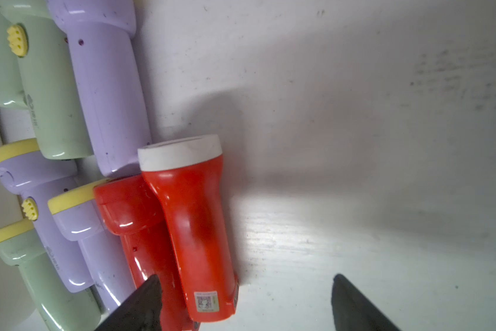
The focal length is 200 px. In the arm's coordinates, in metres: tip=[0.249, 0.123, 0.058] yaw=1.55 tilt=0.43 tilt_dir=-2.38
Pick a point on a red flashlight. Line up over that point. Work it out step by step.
Red flashlight: pixel (182, 164)
Where the gripper would land: (269, 236)
Error right in the image ≈ -0.039 m
Error up in the image ≈ 0.051 m
Image right, in the arm's axes = (cos(yaw), sin(yaw)) = (cos(1.55), sin(1.55)) = (0.021, 1.000)
Image up, in the arm's axes = (-sin(yaw), cos(yaw)) = (-1.000, 0.021)
Move = error right * image right + error up * image up = -0.039 * (0.021, 1.000) + 0.051 * (-1.000, 0.021) = (-0.052, -0.038) m
Target = tip + move = (0.249, 0.123) + (-0.052, -0.038) = (0.197, 0.085) m
Distance to move = sqrt((-0.052)^2 + (-0.038)^2) = 0.064 m
Lined up before the move (within 0.02 m)? 0.064 >= 0.02, so no
